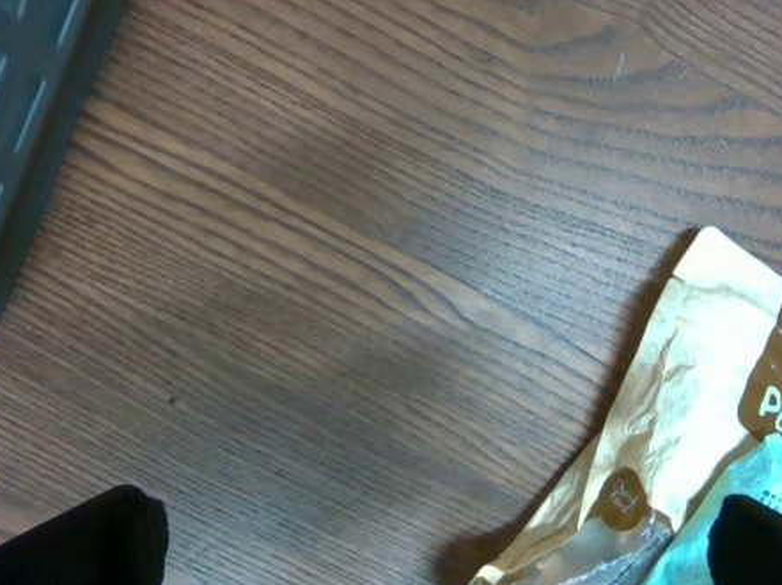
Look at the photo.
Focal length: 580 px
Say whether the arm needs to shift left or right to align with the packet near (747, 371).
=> right
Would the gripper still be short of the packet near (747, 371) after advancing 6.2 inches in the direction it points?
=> no
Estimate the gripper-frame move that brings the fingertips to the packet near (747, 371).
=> right: 4.8 inches, then down: 1.8 inches, then forward: 4.7 inches
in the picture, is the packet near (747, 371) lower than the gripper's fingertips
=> no
